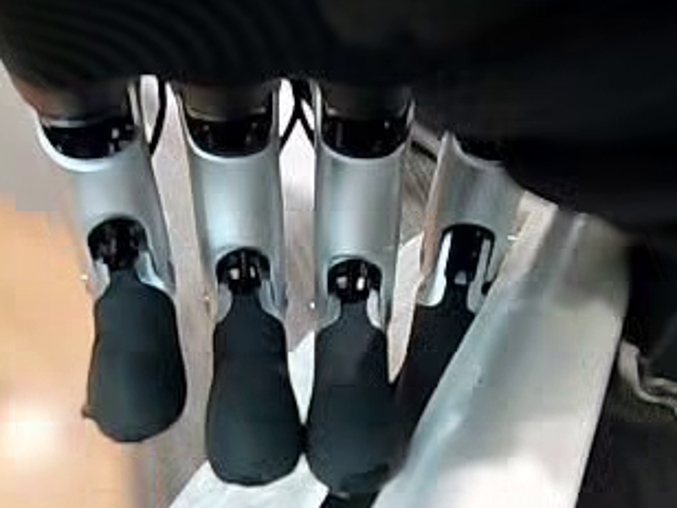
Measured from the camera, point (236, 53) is 7.7 centimeters away.
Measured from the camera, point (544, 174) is 7.2 centimeters away.
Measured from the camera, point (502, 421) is 8.7 centimeters away.
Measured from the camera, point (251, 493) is 13.4 centimeters away.
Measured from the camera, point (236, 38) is 7.5 centimeters away.
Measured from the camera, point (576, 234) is 11.7 centimeters away.
